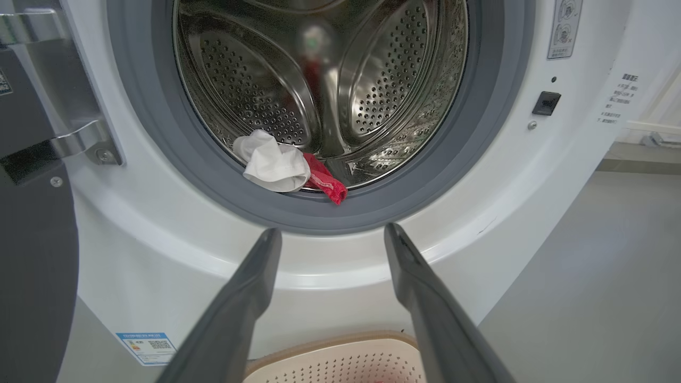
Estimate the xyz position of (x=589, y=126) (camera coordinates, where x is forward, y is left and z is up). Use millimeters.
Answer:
(234, -236, 55)

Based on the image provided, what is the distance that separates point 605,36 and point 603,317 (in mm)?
638

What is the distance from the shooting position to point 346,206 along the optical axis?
0.299 m

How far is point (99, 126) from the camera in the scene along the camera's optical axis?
0.187 m

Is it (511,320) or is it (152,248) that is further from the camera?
(511,320)

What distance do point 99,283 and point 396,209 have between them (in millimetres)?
318

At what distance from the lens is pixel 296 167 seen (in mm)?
309

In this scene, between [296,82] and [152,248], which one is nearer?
[152,248]

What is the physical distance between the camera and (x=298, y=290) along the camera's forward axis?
31.1cm

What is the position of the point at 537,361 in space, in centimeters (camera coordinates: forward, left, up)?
(45.0, -35.9, -31.9)

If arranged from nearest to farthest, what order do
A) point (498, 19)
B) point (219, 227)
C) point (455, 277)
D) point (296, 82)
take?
point (498, 19) → point (219, 227) → point (455, 277) → point (296, 82)

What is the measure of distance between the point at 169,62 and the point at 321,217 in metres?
0.192

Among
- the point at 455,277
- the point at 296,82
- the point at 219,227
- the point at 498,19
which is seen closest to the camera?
the point at 498,19

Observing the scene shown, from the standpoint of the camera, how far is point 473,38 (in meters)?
0.224

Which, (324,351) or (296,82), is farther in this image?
(296,82)

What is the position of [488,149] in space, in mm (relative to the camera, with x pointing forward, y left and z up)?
(257, -149, 36)

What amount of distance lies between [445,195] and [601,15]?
0.196m

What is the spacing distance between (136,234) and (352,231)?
0.685 feet

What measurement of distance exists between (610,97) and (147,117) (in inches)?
15.32

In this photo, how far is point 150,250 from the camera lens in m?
0.242

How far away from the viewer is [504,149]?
258 mm

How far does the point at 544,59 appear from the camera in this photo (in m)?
0.211

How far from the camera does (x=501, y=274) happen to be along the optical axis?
358 millimetres
